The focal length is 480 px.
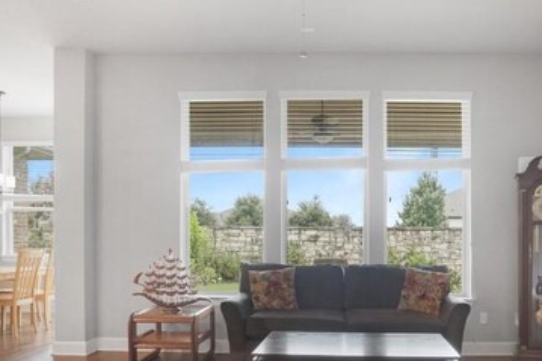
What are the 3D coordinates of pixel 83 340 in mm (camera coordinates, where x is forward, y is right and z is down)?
(5044, -1871, 1633)

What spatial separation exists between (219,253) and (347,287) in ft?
4.98

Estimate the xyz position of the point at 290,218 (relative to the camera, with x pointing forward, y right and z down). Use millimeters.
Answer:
(5175, 225, 412)

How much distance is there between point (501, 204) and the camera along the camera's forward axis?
15.6 ft

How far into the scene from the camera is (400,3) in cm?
400

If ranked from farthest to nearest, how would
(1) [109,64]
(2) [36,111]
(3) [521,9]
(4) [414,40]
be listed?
1. (2) [36,111]
2. (1) [109,64]
3. (4) [414,40]
4. (3) [521,9]

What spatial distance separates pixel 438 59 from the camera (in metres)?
5.03

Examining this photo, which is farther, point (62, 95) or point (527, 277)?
point (62, 95)

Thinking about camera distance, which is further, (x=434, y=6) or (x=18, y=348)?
(x=18, y=348)

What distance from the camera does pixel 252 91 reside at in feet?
17.4

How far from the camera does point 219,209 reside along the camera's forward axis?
17.5ft

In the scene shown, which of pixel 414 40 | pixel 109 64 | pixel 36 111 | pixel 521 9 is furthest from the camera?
pixel 36 111

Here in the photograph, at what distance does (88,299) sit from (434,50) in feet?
14.4

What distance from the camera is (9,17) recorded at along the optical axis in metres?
4.69

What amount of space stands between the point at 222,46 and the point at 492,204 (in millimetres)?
3219

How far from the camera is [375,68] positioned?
513 cm

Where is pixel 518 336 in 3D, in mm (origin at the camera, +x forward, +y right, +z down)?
(4380, 2424, 1520)

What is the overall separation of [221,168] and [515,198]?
312 cm

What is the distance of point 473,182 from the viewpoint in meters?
4.85

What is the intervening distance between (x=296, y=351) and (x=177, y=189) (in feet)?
9.45

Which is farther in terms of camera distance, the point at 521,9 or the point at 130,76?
the point at 130,76

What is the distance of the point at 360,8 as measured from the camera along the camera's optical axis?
13.5 ft

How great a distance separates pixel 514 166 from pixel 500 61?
3.67 ft
